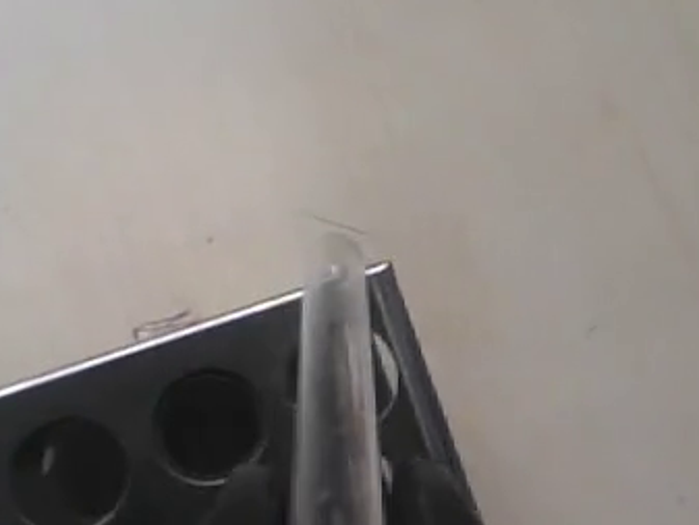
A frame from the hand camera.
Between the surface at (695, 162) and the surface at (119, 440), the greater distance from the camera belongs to the surface at (695, 162).
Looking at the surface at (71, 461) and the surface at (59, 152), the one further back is the surface at (59, 152).
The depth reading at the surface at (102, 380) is 188 millimeters.
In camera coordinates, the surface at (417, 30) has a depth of 301 millimeters.
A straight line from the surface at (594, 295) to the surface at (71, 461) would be 161 millimeters long.
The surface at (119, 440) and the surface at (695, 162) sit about 194 millimeters from each other.
